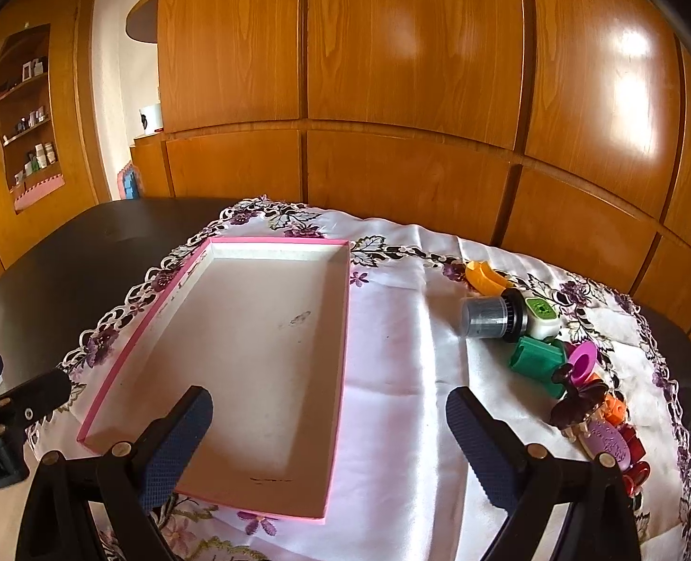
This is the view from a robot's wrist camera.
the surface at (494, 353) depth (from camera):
26 cm
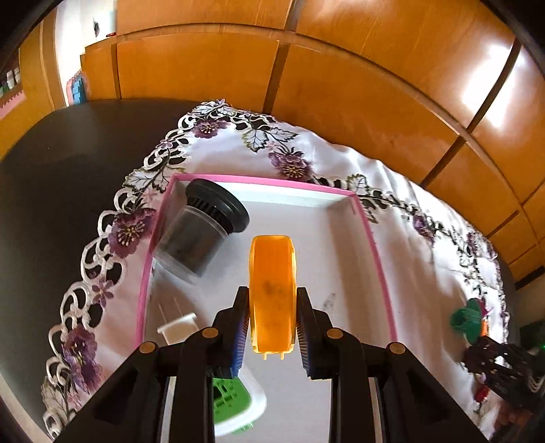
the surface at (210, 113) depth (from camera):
29 cm
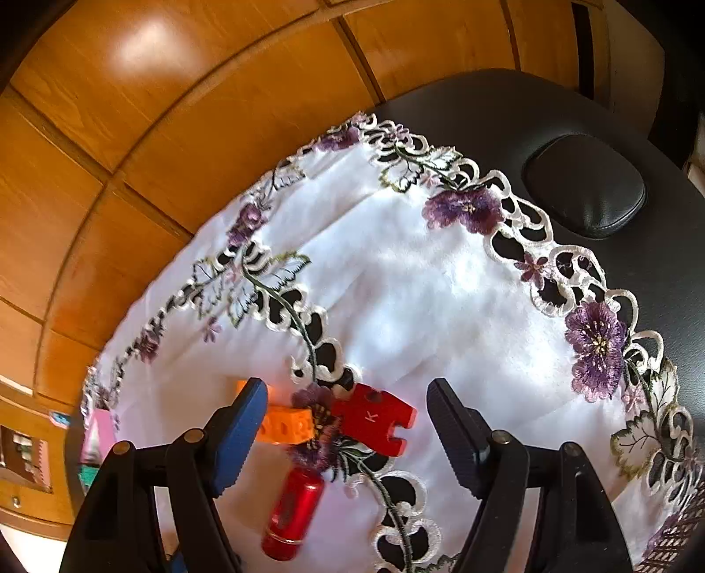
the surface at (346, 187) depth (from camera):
24 cm
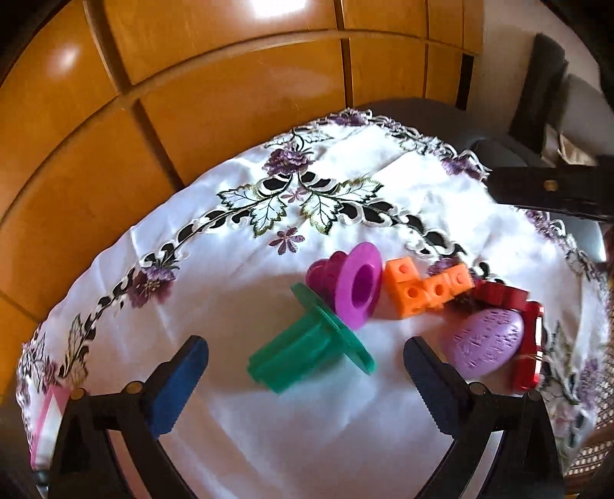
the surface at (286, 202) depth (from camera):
23 cm
